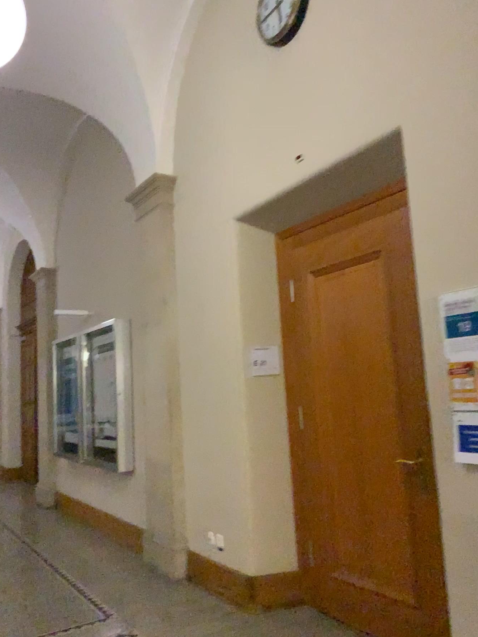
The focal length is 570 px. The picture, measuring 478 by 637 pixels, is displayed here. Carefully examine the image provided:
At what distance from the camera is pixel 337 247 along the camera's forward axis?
3.62 metres

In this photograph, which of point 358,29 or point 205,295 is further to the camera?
point 205,295

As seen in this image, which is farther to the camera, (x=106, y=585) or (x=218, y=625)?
(x=106, y=585)

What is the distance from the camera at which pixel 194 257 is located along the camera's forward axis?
15.0ft

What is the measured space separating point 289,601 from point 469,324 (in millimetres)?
2400

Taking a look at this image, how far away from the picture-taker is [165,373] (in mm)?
4880

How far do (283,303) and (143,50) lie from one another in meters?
2.39

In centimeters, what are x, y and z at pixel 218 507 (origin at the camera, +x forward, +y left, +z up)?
(418, 14, -137)

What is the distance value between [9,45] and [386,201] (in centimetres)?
208

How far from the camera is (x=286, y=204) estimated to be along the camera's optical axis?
3.73m

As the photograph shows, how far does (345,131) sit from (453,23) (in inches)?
29.4

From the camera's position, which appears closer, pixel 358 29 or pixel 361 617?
pixel 358 29

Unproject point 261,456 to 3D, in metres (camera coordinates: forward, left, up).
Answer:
(3.92, -0.16, -0.94)

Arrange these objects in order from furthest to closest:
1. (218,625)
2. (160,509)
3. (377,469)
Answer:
(160,509), (218,625), (377,469)

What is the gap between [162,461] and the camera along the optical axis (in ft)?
15.8

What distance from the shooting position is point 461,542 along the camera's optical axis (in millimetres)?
2434

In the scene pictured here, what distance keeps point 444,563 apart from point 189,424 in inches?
96.1

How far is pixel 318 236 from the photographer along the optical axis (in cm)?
379

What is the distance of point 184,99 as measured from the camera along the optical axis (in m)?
4.78

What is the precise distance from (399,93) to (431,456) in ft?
5.77

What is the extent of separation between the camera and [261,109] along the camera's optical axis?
379cm

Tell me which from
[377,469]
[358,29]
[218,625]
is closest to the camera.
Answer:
[358,29]

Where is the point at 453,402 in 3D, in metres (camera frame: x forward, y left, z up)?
(2.47, -0.92, -0.36)
